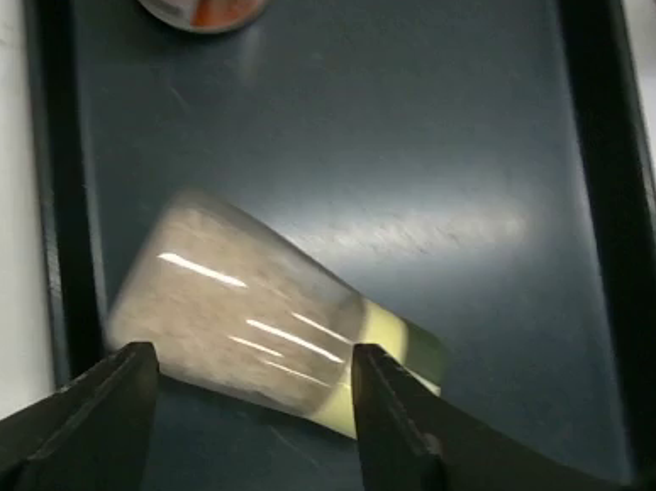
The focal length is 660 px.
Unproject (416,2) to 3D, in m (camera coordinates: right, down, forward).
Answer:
(0.038, -0.105, 0.297)

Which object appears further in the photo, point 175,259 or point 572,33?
point 572,33

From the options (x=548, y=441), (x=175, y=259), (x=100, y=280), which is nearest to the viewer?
(x=175, y=259)

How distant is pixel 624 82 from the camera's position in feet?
0.935

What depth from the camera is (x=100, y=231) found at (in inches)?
9.96

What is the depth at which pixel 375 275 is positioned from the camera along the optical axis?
0.273 m

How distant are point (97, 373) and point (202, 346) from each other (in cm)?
9.6

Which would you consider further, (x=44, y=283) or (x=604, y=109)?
(x=604, y=109)

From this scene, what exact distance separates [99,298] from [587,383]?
0.204 meters

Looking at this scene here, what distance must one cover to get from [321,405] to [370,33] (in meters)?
0.162

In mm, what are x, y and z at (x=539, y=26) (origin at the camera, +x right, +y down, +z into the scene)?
(93, -97, 307)

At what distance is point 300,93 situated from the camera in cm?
27.9

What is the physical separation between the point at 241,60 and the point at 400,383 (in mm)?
197

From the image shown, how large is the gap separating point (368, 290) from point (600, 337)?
103 mm

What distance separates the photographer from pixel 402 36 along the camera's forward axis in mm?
293

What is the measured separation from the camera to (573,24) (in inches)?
11.94

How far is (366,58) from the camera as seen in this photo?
0.945 ft

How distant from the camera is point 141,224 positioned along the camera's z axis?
257mm

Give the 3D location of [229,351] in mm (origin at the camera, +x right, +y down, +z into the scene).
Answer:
(-32, 35, 213)

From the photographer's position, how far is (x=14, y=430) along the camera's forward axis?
0.088 meters

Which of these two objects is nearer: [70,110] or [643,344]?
[70,110]

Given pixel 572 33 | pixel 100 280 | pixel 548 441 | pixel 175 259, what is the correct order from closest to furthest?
1. pixel 175 259
2. pixel 100 280
3. pixel 548 441
4. pixel 572 33

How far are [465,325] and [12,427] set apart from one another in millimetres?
214
